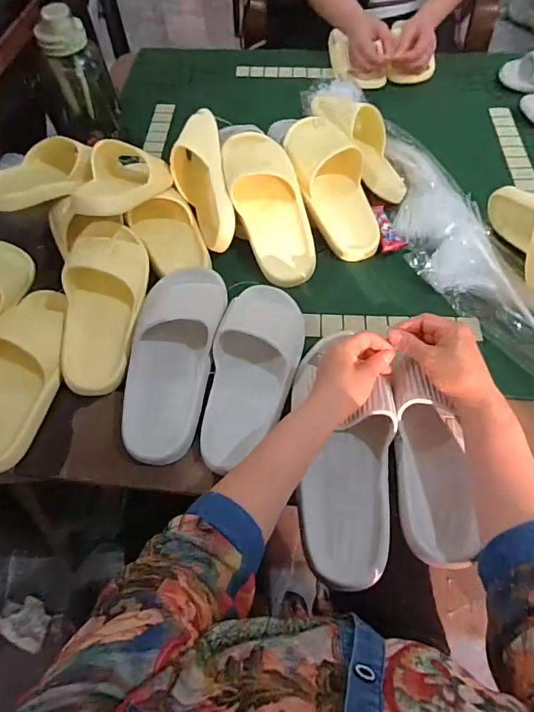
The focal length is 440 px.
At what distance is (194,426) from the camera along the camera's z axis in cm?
53.5

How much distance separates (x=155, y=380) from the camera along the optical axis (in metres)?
0.552

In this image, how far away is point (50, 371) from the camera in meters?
0.574

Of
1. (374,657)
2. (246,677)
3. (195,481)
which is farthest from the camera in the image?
(195,481)

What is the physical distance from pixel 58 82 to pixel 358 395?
77.6cm

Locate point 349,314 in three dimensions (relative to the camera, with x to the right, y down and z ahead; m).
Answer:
(0.117, -0.060, 0.633)

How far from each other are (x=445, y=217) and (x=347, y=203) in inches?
5.91

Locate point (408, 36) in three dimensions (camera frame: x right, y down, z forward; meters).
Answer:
(0.283, -0.637, 0.887)

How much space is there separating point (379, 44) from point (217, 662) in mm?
1088

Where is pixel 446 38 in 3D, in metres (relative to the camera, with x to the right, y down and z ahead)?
(0.439, -0.776, 1.085)

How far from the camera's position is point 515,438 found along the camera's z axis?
417 millimetres

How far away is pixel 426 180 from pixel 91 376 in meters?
0.607

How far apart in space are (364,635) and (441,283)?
465 mm

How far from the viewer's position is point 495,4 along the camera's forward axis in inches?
43.49

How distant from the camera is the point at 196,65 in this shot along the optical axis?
1.019 meters

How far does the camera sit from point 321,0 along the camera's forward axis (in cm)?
99.9

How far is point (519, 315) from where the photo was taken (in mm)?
589

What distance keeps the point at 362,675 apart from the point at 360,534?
0.178 m

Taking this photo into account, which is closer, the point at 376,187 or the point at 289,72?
the point at 376,187

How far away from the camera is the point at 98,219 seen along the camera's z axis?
66.5 cm

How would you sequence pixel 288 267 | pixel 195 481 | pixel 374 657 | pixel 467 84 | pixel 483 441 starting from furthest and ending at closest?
pixel 467 84
pixel 288 267
pixel 195 481
pixel 483 441
pixel 374 657

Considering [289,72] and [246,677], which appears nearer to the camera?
[246,677]
